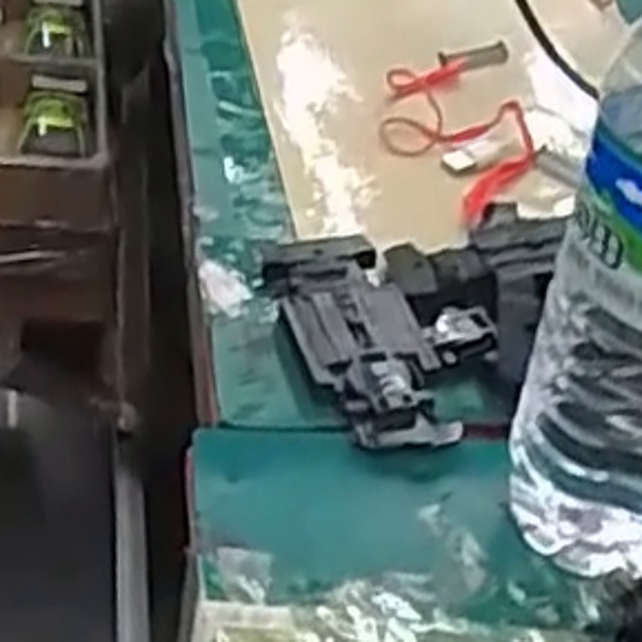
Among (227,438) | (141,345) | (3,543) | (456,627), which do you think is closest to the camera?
(456,627)

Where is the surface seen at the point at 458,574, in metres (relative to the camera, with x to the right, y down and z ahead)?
(0.044, 0.081, 0.449)

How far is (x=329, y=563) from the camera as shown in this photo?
1.450ft

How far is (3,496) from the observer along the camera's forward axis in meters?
1.80

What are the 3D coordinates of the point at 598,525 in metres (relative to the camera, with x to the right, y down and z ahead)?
(0.093, 0.068, 0.471)

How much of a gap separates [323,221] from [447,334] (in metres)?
0.10

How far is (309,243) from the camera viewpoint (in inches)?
22.46

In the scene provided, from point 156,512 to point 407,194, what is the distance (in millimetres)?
723

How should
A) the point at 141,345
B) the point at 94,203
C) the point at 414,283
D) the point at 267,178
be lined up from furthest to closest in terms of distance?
the point at 141,345 > the point at 94,203 > the point at 267,178 > the point at 414,283

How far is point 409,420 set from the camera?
0.49 meters

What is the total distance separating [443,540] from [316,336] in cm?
9.8

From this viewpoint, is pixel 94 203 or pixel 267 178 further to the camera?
pixel 94 203

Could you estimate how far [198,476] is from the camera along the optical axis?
0.46 m

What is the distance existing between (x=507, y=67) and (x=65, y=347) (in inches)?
24.99

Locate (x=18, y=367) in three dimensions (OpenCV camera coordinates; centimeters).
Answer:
(-28.7, 4.5, 127.8)

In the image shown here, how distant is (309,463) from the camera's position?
47.1cm

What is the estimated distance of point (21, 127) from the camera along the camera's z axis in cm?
97.2

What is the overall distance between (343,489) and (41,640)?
0.98 meters

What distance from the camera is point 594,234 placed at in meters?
0.39

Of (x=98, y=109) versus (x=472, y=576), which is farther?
(x=98, y=109)

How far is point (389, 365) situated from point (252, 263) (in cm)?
9.1

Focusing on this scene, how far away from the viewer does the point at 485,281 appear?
0.54 meters

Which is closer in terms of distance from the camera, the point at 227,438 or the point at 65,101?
the point at 227,438
